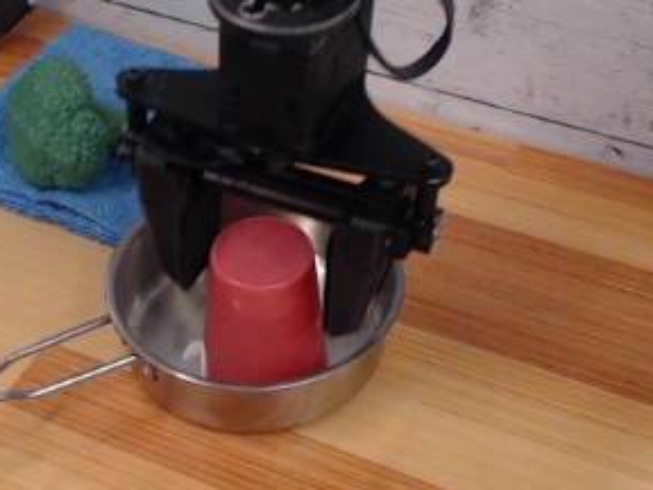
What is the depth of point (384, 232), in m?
0.383
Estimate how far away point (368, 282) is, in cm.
39.7
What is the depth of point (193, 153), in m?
0.408
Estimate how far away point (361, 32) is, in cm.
38.9
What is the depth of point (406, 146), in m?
0.383
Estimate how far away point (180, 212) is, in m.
0.411
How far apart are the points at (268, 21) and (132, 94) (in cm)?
6.6
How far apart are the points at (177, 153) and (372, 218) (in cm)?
6.3
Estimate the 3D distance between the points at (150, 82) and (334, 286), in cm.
8.0
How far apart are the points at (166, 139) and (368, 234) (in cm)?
6.8
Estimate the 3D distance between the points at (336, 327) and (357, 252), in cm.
3.5
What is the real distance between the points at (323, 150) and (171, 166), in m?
0.048
